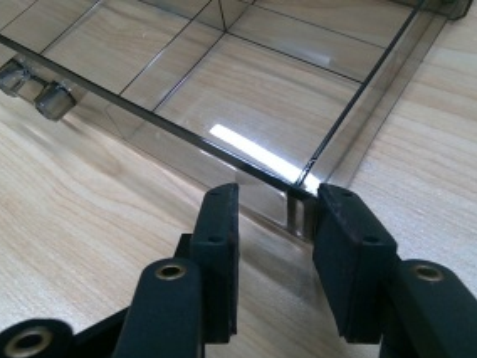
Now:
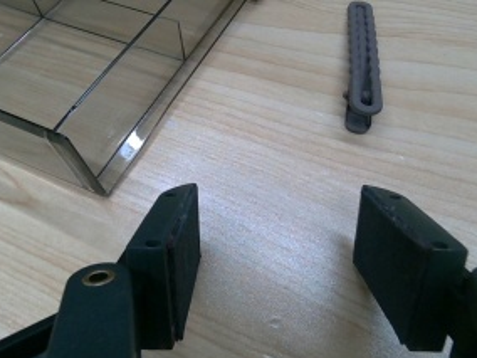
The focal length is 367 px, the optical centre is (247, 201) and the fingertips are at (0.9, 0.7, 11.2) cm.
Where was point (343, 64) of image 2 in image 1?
out of view
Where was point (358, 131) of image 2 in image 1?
out of view
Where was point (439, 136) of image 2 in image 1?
out of view
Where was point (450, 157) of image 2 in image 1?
out of view
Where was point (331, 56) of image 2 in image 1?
out of view
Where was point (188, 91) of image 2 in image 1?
[386, 129]
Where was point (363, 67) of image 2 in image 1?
out of view
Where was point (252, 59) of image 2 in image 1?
[455, 94]
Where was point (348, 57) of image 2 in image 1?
out of view
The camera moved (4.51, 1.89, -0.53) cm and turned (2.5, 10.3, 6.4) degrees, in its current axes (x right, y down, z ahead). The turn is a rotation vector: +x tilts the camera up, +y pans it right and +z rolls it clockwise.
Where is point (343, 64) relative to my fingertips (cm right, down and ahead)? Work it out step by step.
Match in image 1: out of view, so can't triangulate
Estimated depth ~ 15.1 cm
Right of the camera = (x - centre x) * depth / focal length = (343 - 247) * 15.1 / 367 = 3.9 cm
Down from the camera = (y - centre y) * depth / focal length = (64 - 201) * 15.1 / 367 = -5.6 cm
From the fingertips = (right, down, depth) - fingertips = (3.9, -5.6, 15.1) - (0.9, 0.7, 11.2) = (3.0, -6.3, 3.9) cm
Between the fingers? no
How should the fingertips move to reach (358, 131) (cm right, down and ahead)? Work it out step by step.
Match in image 1: out of view, so can't triangulate
Estimated depth ~ 13.1 cm
Right of the camera = (x - centre x) * depth / focal length = (358 - 247) * 13.1 / 367 = 4.0 cm
Down from the camera = (y - centre y) * depth / focal length = (131 - 201) * 13.1 / 367 = -2.5 cm
From the fingertips = (right, down, depth) - fingertips = (4.0, -2.5, 13.1) - (0.9, 0.7, 11.2) = (3.1, -3.2, 1.9) cm
Between the fingers? no
